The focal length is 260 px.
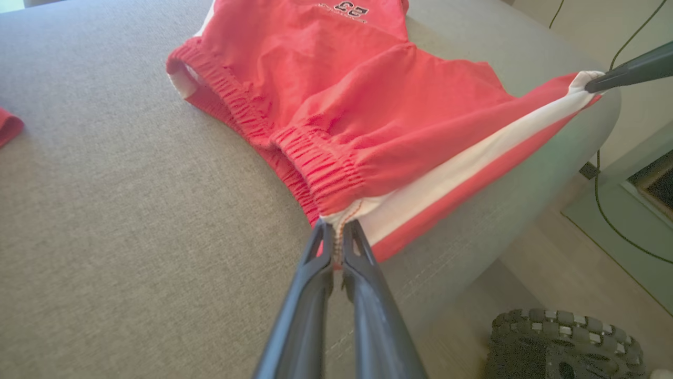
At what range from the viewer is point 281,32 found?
0.226 metres

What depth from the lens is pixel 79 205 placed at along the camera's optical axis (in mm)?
139

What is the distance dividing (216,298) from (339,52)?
219 millimetres

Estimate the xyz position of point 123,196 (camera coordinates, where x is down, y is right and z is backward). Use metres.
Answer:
(-0.003, -0.125, -0.147)

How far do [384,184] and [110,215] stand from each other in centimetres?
15.2

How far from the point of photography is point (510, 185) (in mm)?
243

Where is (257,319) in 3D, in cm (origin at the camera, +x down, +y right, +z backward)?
(6.6, -4.4, -14.1)

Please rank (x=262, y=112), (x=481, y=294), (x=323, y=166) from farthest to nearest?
(x=481, y=294) → (x=262, y=112) → (x=323, y=166)

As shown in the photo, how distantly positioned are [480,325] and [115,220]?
2.016 ft

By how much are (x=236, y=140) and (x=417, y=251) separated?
15.2 centimetres

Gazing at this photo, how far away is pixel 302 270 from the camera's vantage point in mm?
79

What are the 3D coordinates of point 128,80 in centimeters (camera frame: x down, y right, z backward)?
(-9.3, -16.0, -19.1)

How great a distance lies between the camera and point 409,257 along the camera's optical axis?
18.3 cm

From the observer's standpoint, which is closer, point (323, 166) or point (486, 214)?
point (323, 166)

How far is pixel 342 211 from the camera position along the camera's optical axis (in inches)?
3.93

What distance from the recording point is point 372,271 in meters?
0.078

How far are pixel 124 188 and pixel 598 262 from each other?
98.5 centimetres

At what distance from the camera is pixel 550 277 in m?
0.610

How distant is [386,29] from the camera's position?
0.286 meters

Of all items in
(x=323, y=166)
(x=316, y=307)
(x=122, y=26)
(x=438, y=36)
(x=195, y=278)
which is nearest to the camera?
(x=316, y=307)

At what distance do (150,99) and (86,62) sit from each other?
7.5 cm

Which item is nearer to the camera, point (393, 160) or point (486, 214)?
point (393, 160)

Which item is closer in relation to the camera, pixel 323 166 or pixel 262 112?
pixel 323 166
